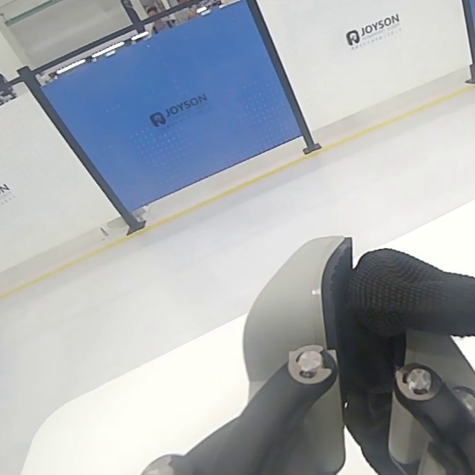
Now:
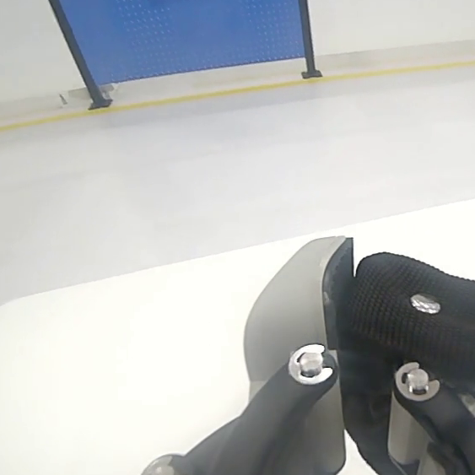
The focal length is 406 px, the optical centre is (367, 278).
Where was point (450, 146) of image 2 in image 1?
[454, 173]
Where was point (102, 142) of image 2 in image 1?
[143, 258]
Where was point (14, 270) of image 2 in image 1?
[84, 390]
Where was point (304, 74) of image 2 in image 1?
[305, 150]
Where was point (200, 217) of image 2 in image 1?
[237, 301]
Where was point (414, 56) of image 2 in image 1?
[401, 105]
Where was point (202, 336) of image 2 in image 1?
[223, 396]
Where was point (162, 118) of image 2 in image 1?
[190, 224]
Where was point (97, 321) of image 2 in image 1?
[134, 405]
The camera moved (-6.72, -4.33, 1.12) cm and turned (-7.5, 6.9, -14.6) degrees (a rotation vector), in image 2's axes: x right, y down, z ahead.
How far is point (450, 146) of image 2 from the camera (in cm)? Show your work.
In image 1: (454, 173)
Lens distortion: small
Without the rotation = (454, 173) rotated by (7.5, -6.9, 14.6) degrees = (437, 138)
Parallax in x = 437 - 450 = -13 px
Pixels from centre = 437 - 367 = 70 px
Depth = (focal length * move right - pixels from centre * move ahead) / parallax = (406 * (-6.72) - 70 * 1.12) / (-13) = (-2728.32 - 78.4) / (-13) = -2806.72 / (-13) = 215.9 cm
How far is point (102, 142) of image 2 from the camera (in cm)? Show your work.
In image 1: (143, 258)
Lens distortion: too large to triangulate
Depth by eye ~ 236.6 cm
